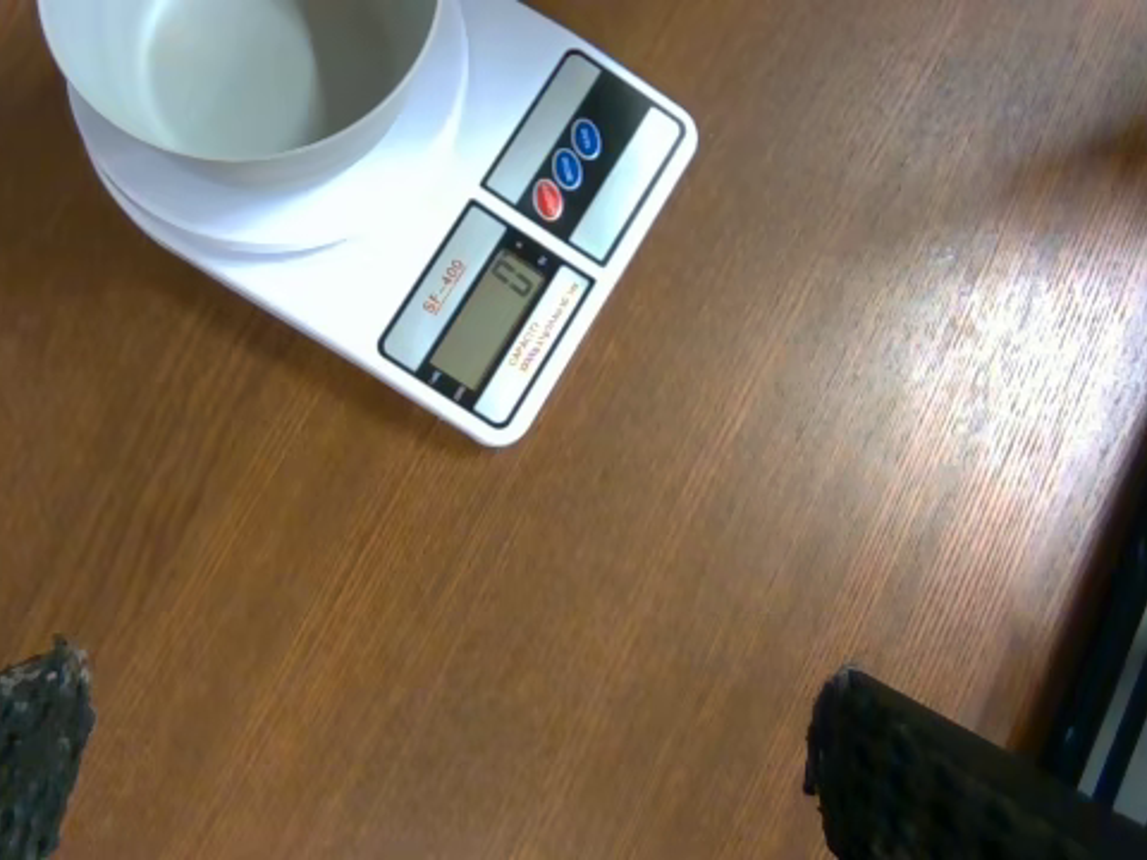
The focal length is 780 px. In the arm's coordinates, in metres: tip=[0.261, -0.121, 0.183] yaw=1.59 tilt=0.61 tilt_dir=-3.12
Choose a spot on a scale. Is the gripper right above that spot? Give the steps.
Scale: at (438, 259)
Spot straight below the gripper: (461, 603)
Error right in the image ~ -0.010 m
Error up in the image ~ 0.125 m
Image right, in the arm's axes = (cos(yaw), sin(yaw)) = (cos(1.59), sin(1.59)) = (-0.019, 1.000)
Image up, in the arm's axes = (-sin(yaw), cos(yaw)) = (-1.000, -0.019)
Move = error right * image right + error up * image up = -0.010 * (-0.019, 1.000) + 0.125 * (-1.000, -0.019) = (-0.125, -0.012) m
Target = tip + move = (0.261, -0.121) + (-0.125, -0.012) = (0.136, -0.133) m
Length of the move = sqrt((-0.125)**2 + (-0.012)**2) = 0.126 m
Lined up (within 0.02 m)? 0.126 >= 0.02, so no
